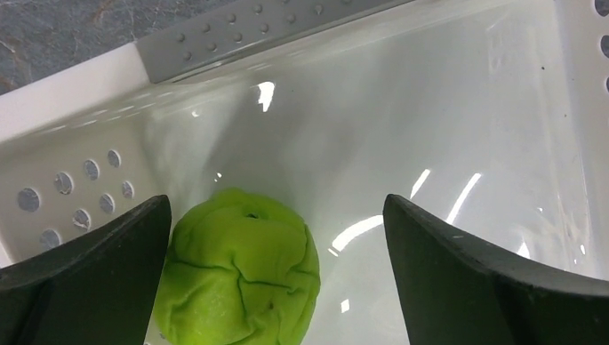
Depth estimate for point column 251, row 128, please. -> 6.8 inches
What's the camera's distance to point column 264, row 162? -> 7.0 inches
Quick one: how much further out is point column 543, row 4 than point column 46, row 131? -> 2.0 inches
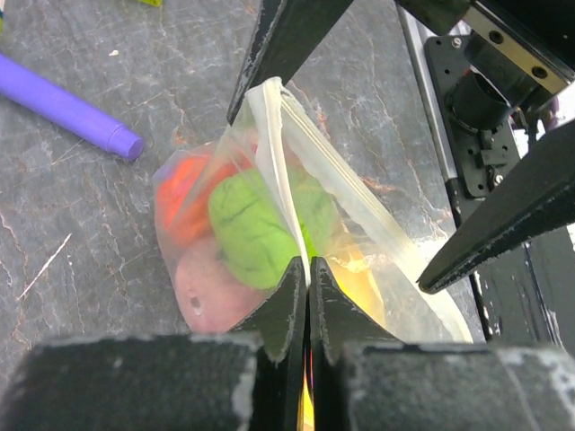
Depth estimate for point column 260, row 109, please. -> 5.3 inches
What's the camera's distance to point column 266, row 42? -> 4.7 inches
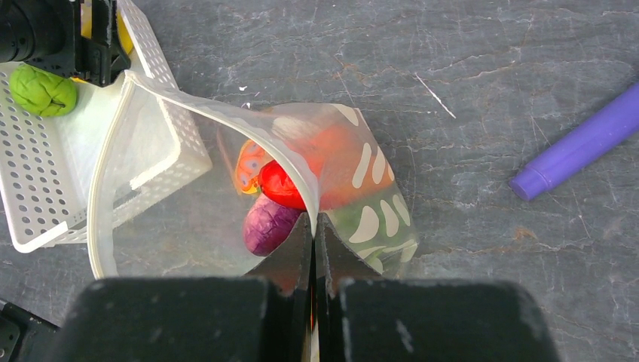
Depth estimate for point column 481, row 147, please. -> 13.2 inches
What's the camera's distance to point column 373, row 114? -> 14.5 inches
